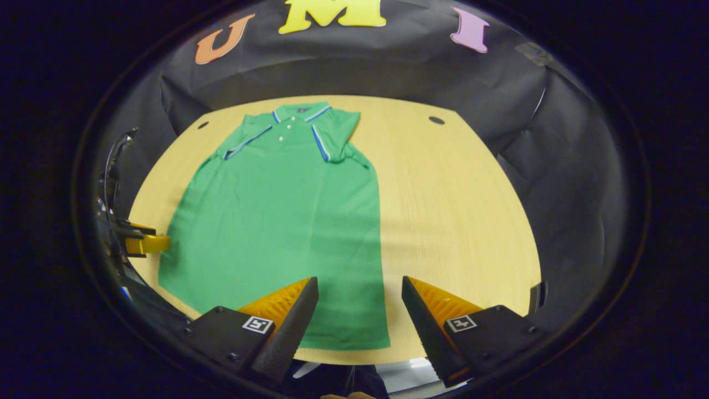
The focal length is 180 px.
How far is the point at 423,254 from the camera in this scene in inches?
8.68

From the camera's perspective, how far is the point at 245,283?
0.177m

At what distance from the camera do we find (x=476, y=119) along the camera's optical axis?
0.529 m

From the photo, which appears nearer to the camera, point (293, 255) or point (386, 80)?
point (293, 255)

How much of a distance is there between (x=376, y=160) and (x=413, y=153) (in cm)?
8.8

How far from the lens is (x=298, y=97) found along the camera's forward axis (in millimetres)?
532

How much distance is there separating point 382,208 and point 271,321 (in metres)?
0.220

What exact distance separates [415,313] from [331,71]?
2.324ft

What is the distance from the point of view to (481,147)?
15.51 inches

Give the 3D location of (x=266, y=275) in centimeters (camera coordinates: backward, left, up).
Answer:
(-18.8, 11.2, -10.2)

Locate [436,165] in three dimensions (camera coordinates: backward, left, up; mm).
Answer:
(-325, -164, 88)

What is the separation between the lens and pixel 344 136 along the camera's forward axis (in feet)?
1.149

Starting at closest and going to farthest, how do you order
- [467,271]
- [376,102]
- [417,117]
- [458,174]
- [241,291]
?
[241,291], [467,271], [458,174], [417,117], [376,102]

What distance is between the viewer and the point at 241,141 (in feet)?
1.140

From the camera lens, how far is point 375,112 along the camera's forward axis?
1.506 feet

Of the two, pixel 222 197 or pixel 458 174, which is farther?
pixel 458 174

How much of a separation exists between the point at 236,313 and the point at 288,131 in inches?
16.61

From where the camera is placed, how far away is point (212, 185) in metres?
0.264

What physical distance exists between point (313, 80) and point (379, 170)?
50.6cm

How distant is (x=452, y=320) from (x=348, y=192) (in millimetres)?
236

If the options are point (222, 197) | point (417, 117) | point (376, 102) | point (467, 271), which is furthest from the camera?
point (376, 102)

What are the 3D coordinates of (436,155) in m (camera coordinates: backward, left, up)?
(-0.347, -0.177, 0.121)
